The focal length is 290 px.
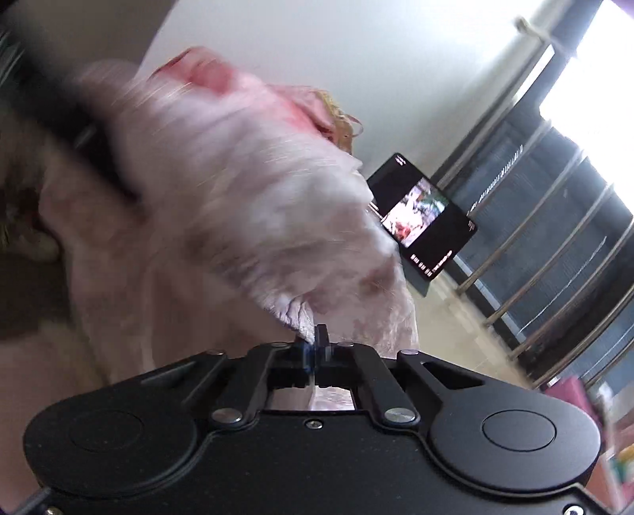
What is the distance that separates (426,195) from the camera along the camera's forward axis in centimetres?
70.0

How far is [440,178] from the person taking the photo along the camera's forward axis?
0.87 meters

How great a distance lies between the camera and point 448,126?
2.695ft

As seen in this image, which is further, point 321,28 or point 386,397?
point 321,28

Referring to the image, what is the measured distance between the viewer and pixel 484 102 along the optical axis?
2.564 feet

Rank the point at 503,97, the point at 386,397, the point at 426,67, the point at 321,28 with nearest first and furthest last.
the point at 386,397 → the point at 321,28 → the point at 426,67 → the point at 503,97

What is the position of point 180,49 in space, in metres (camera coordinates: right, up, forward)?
(-0.174, 0.275, 0.289)

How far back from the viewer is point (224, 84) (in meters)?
0.27

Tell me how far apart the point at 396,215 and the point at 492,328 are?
460 millimetres

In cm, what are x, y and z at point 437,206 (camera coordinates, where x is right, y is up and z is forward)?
(31.6, 12.9, 69.2)

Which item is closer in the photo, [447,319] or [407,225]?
[447,319]

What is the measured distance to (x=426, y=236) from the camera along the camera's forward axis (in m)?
0.69

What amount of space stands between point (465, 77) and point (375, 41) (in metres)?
0.42

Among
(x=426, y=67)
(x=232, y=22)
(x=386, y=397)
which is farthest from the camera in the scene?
(x=426, y=67)

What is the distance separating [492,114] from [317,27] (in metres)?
0.71

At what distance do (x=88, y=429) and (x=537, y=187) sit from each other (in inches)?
38.61

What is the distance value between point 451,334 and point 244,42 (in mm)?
637

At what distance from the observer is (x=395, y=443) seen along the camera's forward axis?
4.6 cm

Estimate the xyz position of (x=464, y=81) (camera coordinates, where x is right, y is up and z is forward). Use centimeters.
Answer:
(45.3, 52.4, 67.5)

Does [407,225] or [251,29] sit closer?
[251,29]

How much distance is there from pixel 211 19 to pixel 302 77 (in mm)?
200

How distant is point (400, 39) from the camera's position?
0.46 meters

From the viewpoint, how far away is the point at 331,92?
0.50 meters
